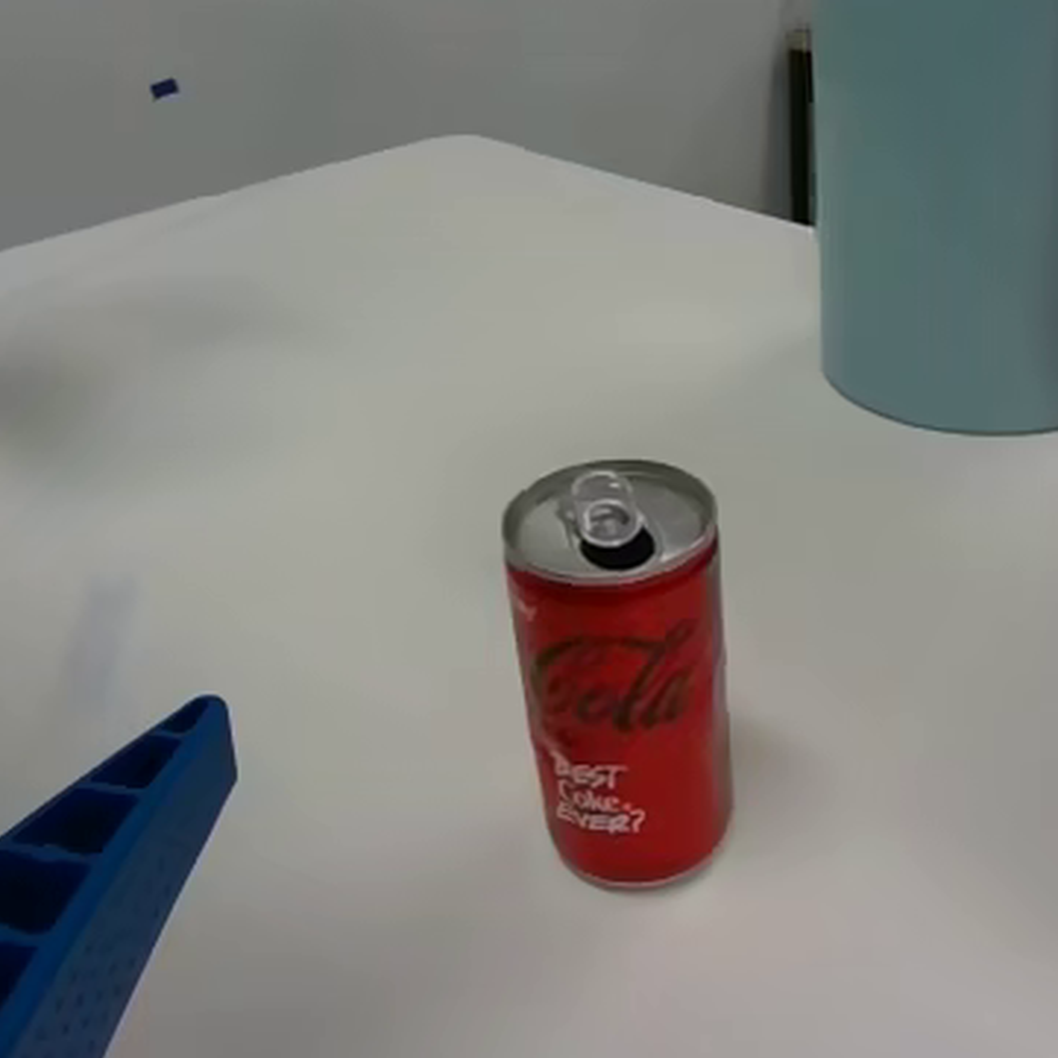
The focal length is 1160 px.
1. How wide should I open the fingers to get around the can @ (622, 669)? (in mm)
about 50 mm
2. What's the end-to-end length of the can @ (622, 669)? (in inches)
about 4.3 in
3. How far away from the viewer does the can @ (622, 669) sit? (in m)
about 0.264 m
